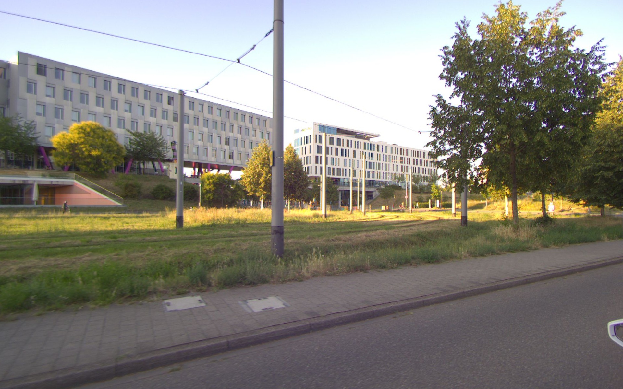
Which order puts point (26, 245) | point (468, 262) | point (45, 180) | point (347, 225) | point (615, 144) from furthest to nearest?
point (45, 180), point (615, 144), point (347, 225), point (26, 245), point (468, 262)

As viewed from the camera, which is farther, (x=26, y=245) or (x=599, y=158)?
(x=599, y=158)

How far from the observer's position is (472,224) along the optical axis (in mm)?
17742

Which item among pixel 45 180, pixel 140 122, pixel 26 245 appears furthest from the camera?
pixel 140 122

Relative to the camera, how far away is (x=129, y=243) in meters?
8.30

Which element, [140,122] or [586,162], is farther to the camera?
[140,122]

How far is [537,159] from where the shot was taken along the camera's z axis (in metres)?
11.8

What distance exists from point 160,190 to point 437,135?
50462 mm

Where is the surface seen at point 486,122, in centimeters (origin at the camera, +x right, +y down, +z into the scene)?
(587, -243, 1084)

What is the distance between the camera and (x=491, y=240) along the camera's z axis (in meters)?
9.92

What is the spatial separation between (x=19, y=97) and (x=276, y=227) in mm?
74737

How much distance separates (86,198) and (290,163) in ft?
108

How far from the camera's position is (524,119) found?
11510mm

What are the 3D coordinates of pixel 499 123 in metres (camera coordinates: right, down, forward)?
(5.87, -2.24, 10.09)

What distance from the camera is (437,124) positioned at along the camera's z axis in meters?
13.1

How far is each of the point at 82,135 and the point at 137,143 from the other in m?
10.7

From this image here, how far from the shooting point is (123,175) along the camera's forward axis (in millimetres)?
56945

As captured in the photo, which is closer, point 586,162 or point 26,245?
point 26,245

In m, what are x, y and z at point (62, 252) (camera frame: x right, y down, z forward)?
(-5.38, 1.15, 6.84)

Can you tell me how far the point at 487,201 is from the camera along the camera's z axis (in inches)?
2627

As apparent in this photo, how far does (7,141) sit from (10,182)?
7.34 meters

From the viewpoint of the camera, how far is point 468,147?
12713mm

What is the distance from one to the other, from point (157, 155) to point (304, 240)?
211 ft
